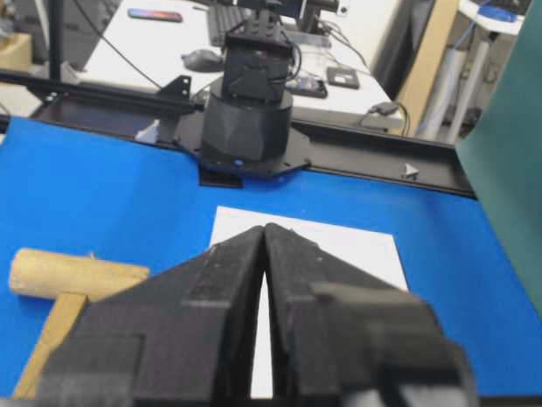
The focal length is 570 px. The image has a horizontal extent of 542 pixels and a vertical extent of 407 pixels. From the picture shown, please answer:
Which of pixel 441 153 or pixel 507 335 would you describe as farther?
pixel 441 153

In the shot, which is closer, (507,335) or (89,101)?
(507,335)

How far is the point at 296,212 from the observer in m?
0.642

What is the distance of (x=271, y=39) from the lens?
0.571 meters

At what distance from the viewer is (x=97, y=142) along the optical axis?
684mm

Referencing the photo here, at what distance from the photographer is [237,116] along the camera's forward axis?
624 mm

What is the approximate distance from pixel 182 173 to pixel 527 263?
0.391 meters

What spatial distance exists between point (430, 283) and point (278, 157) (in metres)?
0.227

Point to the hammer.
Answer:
(67,284)

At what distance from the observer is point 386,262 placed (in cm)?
58.8

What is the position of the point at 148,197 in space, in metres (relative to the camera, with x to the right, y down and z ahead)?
(-0.132, -0.007, 0.608)

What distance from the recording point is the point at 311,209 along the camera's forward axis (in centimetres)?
65.1

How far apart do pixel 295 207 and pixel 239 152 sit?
0.090 m

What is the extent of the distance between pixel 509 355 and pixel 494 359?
0.017 meters

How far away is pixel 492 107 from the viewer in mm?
715

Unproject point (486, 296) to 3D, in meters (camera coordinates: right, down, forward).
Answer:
(0.220, 0.095, 0.576)

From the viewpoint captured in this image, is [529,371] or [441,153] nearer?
[529,371]

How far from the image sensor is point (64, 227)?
0.546 metres
